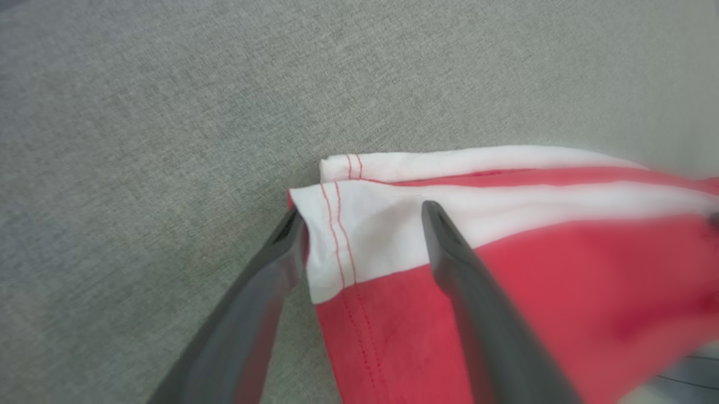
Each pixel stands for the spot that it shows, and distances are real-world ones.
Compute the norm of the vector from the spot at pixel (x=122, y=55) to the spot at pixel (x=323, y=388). Approx. 16.8 centimetres.
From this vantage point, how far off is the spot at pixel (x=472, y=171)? Approx. 15.0 centimetres.
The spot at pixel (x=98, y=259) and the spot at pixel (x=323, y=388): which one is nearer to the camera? The spot at pixel (x=98, y=259).
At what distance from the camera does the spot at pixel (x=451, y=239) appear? Approx. 8.7 centimetres.
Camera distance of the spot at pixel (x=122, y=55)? Approx. 10.7 centimetres.
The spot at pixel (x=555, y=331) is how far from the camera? Approx. 15.5 centimetres.
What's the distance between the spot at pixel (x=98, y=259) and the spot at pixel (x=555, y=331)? Approx. 22.5 centimetres.
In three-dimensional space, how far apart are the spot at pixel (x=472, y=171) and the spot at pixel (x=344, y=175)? Approx. 7.4 centimetres.
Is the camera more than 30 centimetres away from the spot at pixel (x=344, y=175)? No.
